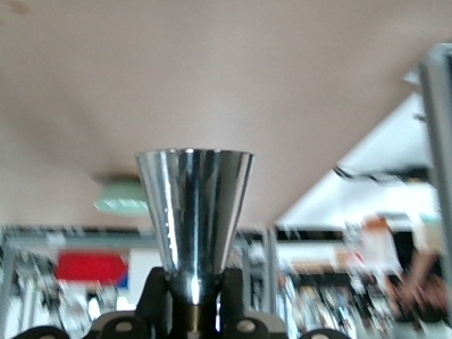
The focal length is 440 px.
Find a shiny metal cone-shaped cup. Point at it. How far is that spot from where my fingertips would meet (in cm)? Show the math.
Where the fingertips would meet: pixel (195, 310), depth ≈ 16.4 cm
Shiny metal cone-shaped cup: pixel (194, 187), depth ≈ 13.2 cm
Ahead = object depth - fingertip depth = 13.2 - 16.4 = -3.2 cm
Right of the fingertips ≈ 0.2 cm
Down from the fingertips ≈ -4.9 cm
Total distance = sqrt(ahead^2 + right^2 + down^2) = sqrt((-3.2)^2 + 0.2^2 + (-4.9)^2) = 5.9 cm
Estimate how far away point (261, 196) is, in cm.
112.4
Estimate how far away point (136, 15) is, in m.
0.405
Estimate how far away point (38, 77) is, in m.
0.522
